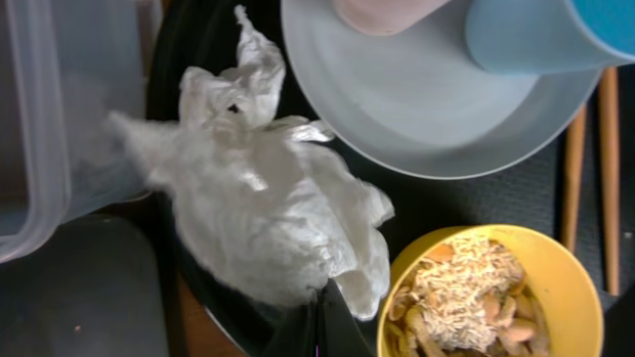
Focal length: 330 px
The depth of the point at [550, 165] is 8.4 inches.
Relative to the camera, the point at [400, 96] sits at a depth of 8.0 inches.
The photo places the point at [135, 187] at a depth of 7.6 inches.
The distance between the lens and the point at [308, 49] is 7.7 inches.
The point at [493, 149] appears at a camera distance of 7.9 inches.
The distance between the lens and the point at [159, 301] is 8.0 inches.
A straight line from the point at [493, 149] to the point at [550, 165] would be 1.8 inches long.
